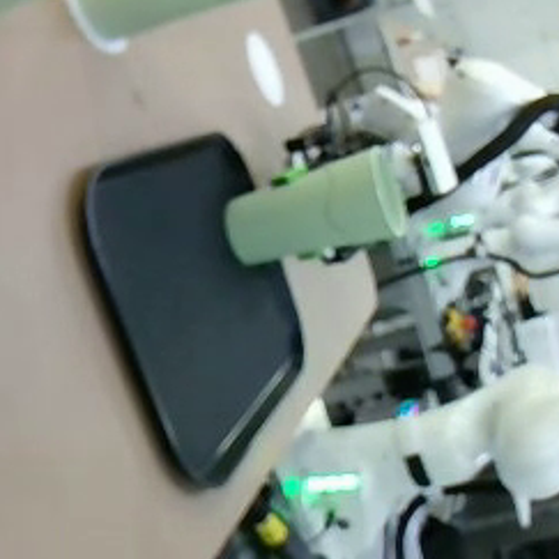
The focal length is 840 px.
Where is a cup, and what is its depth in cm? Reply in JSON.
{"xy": [346, 203], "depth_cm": 76.2}
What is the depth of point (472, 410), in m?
1.13
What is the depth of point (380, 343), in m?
3.10
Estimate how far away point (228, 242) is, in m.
0.80
